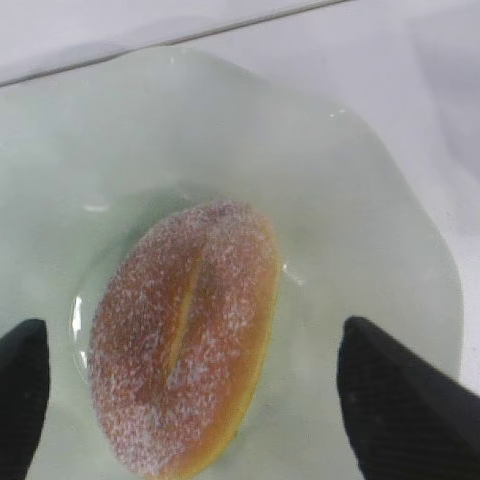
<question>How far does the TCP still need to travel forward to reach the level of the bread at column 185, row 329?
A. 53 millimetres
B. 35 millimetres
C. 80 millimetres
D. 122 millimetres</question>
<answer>B.</answer>
